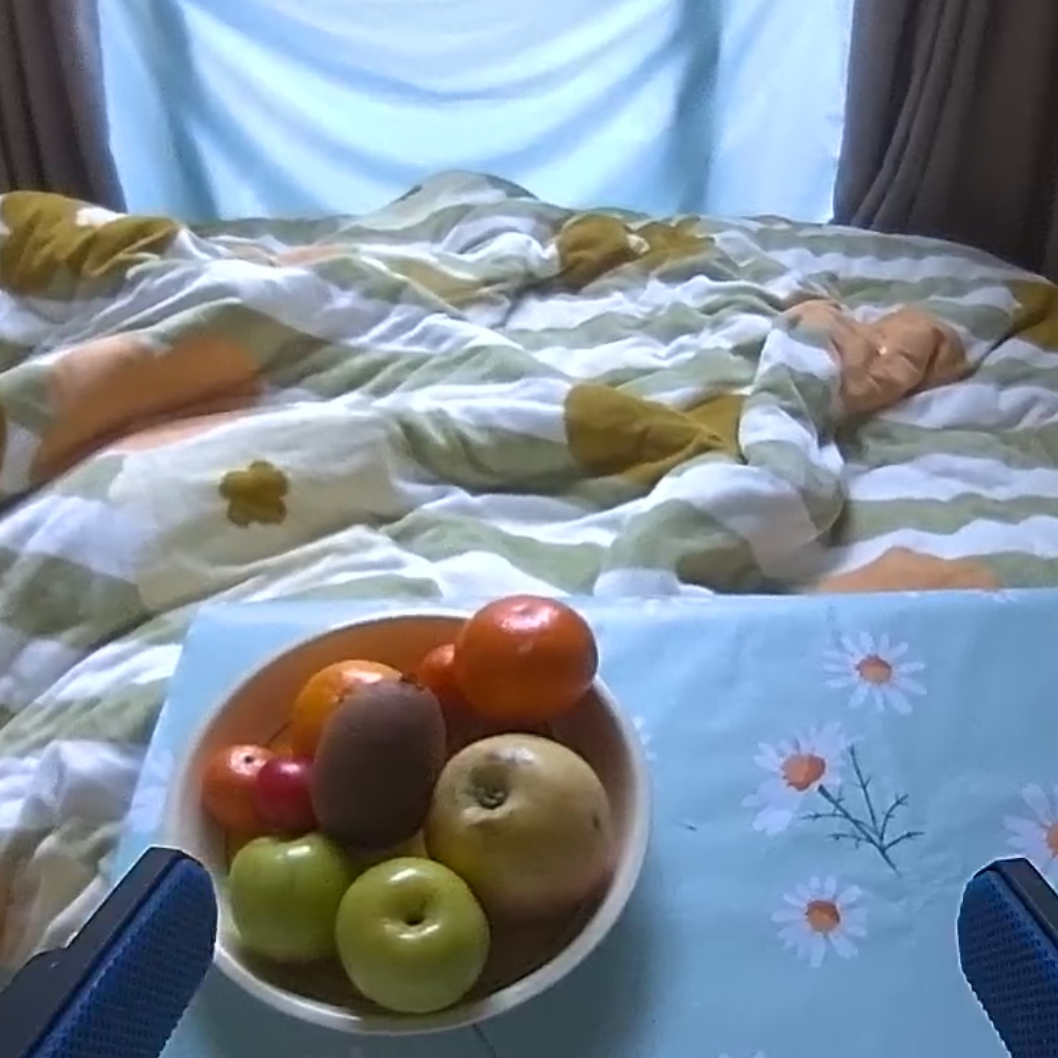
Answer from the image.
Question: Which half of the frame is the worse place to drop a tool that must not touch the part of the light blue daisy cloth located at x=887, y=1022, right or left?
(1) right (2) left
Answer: 1

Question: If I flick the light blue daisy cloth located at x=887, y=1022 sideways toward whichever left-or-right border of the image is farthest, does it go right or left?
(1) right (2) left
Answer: 2

